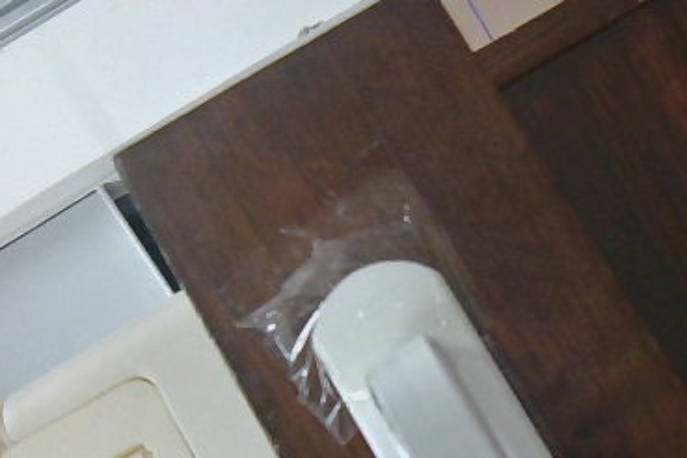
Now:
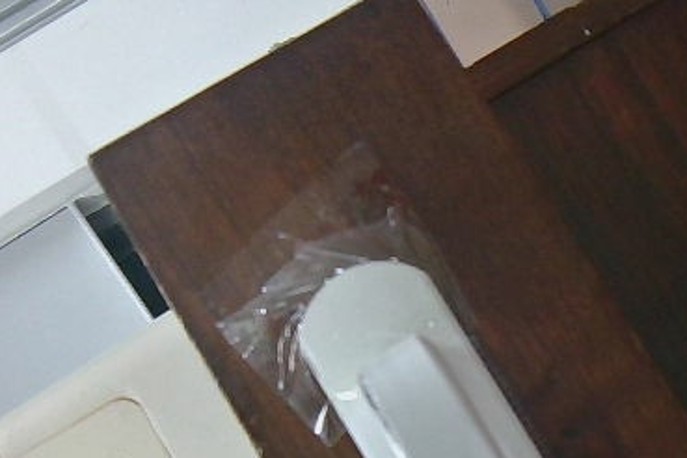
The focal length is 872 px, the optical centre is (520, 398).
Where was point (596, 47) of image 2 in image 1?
[648, 13]
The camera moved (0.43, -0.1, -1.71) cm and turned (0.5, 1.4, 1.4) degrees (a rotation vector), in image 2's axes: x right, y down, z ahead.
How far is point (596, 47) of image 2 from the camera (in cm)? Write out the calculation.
In image 1: (648, 13)
Lens distortion: small
Without the rotation = (648, 13) rotated by (-0.5, -1.4, -1.4) degrees = (617, 21)
Shift in y = 21 − 47 = -26 px
Pixels from centre = 21 − 398 = -377 px
Depth = (focal length × move down − pixels from centre × move ahead) / shift = (872 × (-0.1) − (-377) × (-1.71)) / (-26) = (-87.2 − 644.67) / (-26) = -731.87 / (-26) = 28.1 cm
